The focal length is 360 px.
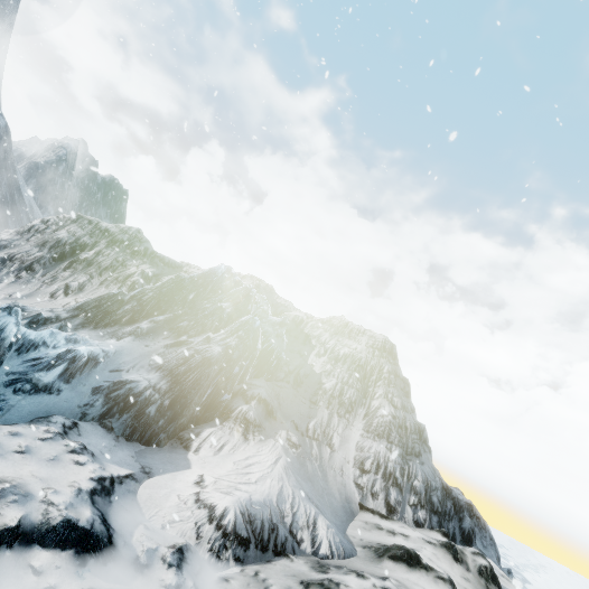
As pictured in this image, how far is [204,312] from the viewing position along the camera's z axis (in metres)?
12.2

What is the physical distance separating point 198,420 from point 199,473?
6.13 feet

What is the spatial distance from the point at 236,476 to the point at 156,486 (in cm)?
165

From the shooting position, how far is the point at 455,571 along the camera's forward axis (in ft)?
23.8

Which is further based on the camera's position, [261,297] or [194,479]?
[261,297]

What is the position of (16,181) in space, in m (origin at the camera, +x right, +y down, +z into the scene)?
(-28.00, -11.30, 34.96)

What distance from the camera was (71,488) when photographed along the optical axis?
194 inches

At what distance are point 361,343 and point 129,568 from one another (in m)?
10.4

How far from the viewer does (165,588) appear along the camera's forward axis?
4.49m

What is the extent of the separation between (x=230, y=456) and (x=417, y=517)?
529cm

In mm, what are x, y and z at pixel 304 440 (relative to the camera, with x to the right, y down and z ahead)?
(238, 4020, 9944)

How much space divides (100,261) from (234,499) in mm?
12323

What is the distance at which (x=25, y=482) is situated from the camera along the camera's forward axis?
468 cm

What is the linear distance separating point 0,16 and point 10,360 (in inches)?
2451

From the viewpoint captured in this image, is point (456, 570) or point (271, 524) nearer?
point (271, 524)

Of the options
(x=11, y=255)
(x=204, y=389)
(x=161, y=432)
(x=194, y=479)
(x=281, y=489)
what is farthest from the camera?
(x=11, y=255)

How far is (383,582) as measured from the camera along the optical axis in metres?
5.40

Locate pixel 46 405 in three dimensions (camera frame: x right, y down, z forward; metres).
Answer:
(-4.73, 2.12, 6.70)

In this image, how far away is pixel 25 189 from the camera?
39.7 meters

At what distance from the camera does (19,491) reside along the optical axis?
14.5 feet

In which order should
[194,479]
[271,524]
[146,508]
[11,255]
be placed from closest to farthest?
[146,508] → [271,524] → [194,479] → [11,255]

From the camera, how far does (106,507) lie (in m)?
5.24

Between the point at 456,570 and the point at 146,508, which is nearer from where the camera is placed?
the point at 146,508
